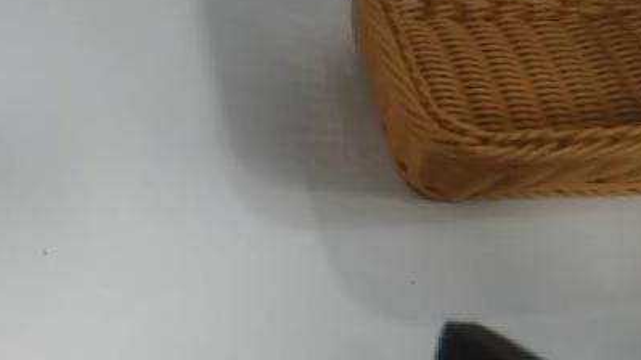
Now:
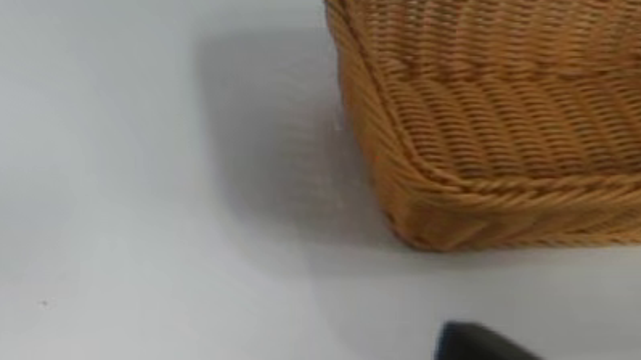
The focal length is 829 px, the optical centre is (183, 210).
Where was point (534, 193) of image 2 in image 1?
[555, 145]
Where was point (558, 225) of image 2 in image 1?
[577, 176]
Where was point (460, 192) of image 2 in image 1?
[478, 143]
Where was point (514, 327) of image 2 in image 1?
[527, 279]
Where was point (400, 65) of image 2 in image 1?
[417, 2]
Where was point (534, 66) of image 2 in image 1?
[556, 5]
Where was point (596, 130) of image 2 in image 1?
[619, 74]
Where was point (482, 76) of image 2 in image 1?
[502, 15]
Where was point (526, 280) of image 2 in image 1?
[540, 231]
